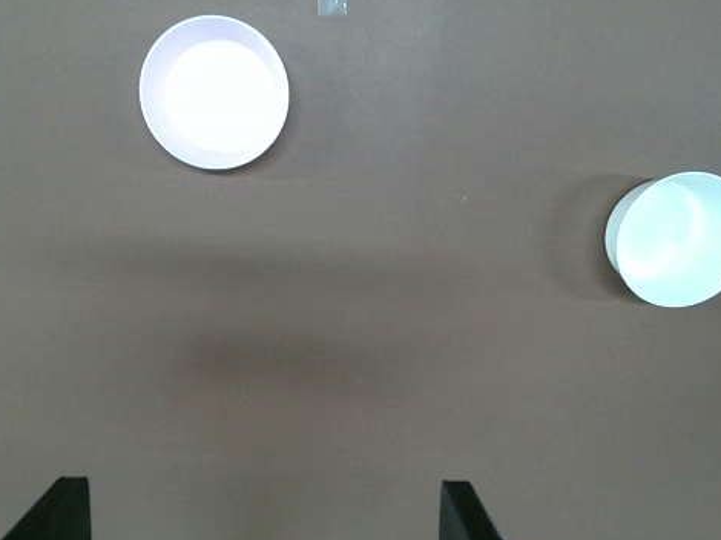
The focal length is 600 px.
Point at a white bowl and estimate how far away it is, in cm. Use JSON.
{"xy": [213, 77], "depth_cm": 50.5}
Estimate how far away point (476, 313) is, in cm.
55.8
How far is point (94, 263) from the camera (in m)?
0.541
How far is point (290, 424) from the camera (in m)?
0.579
